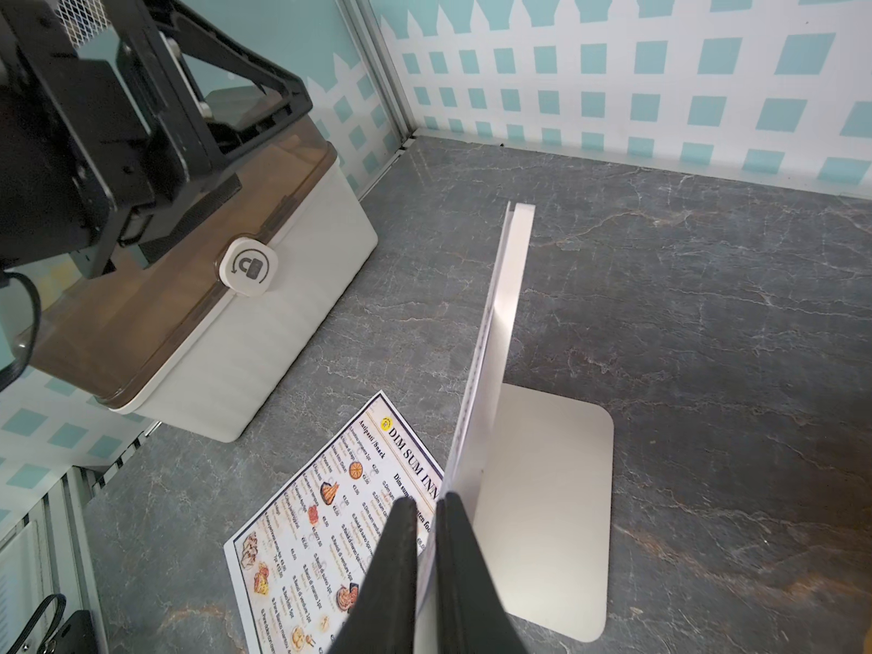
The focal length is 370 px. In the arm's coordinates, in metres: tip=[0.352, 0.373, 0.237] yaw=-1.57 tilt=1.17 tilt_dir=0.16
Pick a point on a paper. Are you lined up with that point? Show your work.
Paper: at (298, 555)
Going straight down, the gripper lands at: (537, 595)
Gap right in the image ≈ -0.207 m
Gap up in the image ≈ 0.031 m
Image right, in the arm's axes = (cos(yaw), sin(yaw)) = (cos(-1.57), sin(-1.57)) = (0.001, -1.000)
Image up, in the arm's axes = (-sin(yaw), cos(yaw)) = (1.000, 0.001)
Move = gap right × image right + gap up × image up = -0.207 × (0.001, -1.000) + 0.031 × (1.000, 0.001) = (0.031, 0.207) m
Goal = tip + move = (0.352, 0.373) + (0.031, 0.207) = (0.383, 0.580) m
Distance to move = √(0.031² + 0.207²) = 0.209 m
Lined up (within 0.02 m)? 0.209 ≥ 0.02, so no
